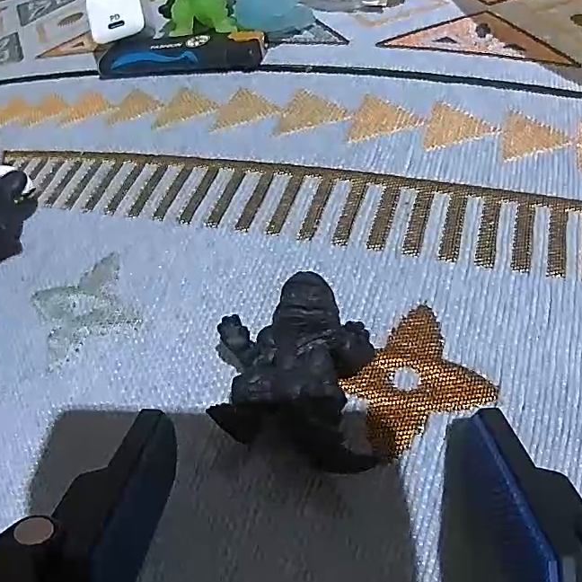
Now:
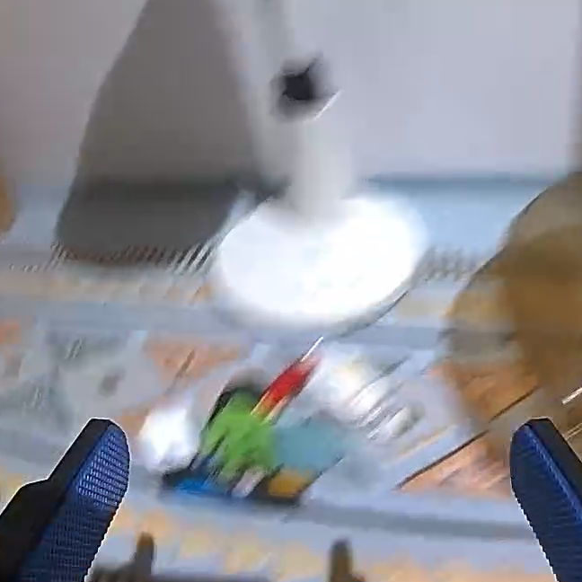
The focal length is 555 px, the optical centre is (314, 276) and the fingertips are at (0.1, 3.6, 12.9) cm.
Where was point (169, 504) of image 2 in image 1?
[111, 79]
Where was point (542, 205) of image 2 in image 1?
out of view
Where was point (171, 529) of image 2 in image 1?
[109, 98]
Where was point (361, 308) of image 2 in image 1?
out of view
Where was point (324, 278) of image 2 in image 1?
out of view
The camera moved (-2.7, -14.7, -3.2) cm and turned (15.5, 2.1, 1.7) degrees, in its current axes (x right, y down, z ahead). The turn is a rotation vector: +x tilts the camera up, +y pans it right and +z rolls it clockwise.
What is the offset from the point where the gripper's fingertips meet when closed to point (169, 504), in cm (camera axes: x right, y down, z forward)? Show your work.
In image 1: (111, 79)
Lens distortion: too large to triangulate
Depth ≈ 28.2 cm
Right of the camera ≈ -8.0 cm
Down from the camera ≈ 12.6 cm
Offset = (right, down, depth) − fingertips = (-8.0, 12.6, 28.2) − (0.1, 3.6, 12.9) = (-8.1, 9.0, 15.3) cm
Between the fingers? no
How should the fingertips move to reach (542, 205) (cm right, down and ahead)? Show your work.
In image 1: out of view, so can't triangulate
Depth ≈ 32.9 cm
Right of the camera ≈ 14.5 cm
Down from the camera ≈ -4.5 cm
Offset = (right, down, depth) − fingertips = (14.5, -4.5, 32.9) − (0.1, 3.6, 12.9) = (14.4, -8.1, 20.0) cm
Between the fingers? no
